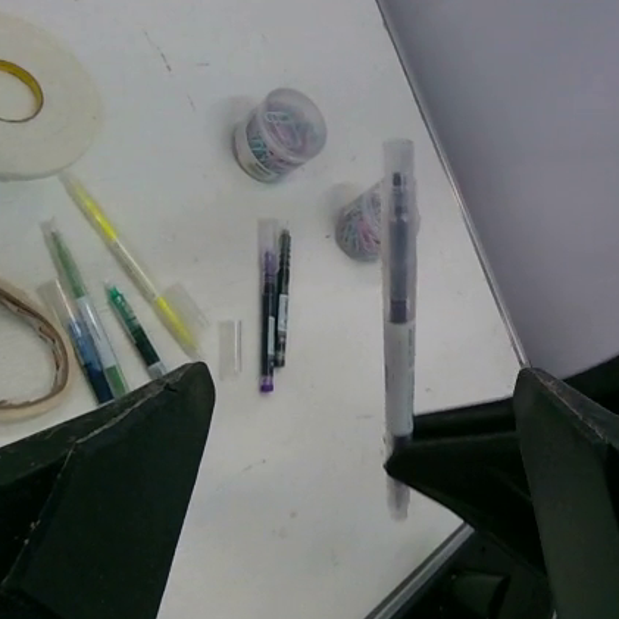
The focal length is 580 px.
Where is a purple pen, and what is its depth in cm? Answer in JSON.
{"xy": [266, 227], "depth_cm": 47.4}
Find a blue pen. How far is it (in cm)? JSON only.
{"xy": [50, 293], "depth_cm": 36.1}
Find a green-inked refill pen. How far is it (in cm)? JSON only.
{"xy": [66, 268], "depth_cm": 36.8}
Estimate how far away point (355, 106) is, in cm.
57.2
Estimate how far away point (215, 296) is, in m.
0.435
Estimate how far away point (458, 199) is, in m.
0.651
